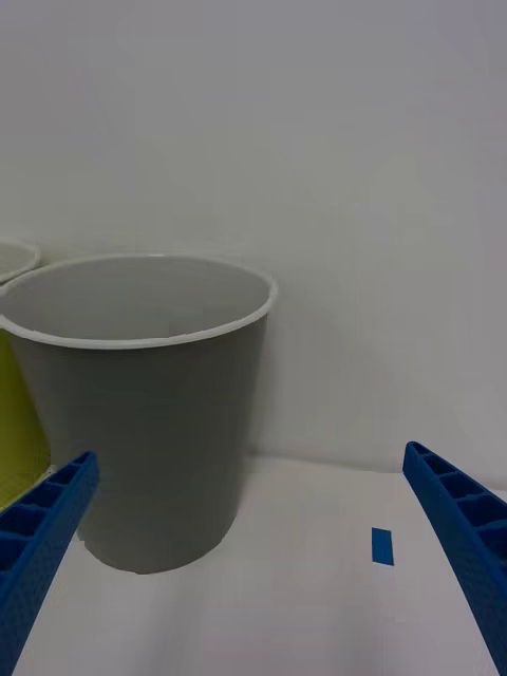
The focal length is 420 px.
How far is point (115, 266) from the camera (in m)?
0.399
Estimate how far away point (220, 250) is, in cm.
40.5
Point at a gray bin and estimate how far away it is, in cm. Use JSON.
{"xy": [157, 423], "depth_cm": 27.2}
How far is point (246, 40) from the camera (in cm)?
33.4
